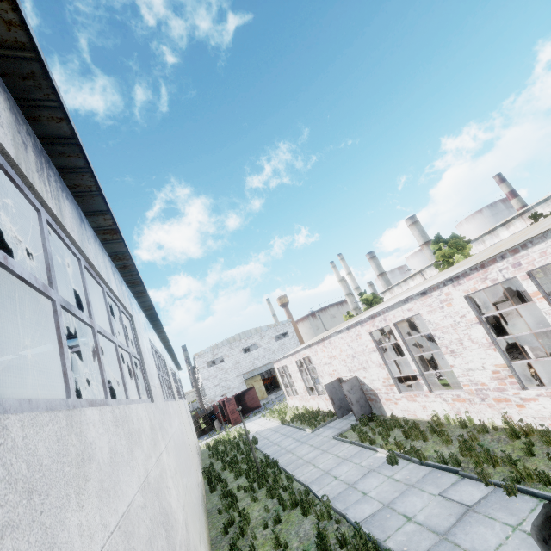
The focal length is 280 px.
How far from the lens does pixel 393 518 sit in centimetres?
708

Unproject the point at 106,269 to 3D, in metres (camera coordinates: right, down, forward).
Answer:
(-3.13, -0.10, 5.10)

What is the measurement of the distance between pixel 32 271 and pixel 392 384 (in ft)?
47.5

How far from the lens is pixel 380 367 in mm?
14148

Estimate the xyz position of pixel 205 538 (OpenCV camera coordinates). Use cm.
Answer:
(-217, 814, 852)

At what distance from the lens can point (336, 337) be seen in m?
17.3

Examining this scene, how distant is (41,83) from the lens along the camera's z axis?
2.73 metres

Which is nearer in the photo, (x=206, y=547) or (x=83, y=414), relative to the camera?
(x=83, y=414)

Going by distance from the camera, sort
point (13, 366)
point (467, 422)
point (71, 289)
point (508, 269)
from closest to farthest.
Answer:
point (71, 289)
point (508, 269)
point (467, 422)
point (13, 366)

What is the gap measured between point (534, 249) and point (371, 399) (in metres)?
11.5

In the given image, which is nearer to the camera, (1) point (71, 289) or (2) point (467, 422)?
(1) point (71, 289)

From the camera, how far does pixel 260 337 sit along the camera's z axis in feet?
167

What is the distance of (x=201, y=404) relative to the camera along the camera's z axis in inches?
1949

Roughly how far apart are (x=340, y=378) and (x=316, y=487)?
8733 millimetres

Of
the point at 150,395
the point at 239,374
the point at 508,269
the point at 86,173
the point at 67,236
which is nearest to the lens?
the point at 67,236

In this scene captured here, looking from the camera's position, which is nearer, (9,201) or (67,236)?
(67,236)

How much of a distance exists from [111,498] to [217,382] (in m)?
47.2

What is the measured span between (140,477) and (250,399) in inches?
1554

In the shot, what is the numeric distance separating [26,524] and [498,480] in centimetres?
923

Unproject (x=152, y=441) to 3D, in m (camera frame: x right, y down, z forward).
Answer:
(-2.13, 2.88, 4.79)

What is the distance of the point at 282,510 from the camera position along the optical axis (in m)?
9.56

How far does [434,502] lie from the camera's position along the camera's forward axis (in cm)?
697

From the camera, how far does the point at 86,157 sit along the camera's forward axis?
11.9 feet
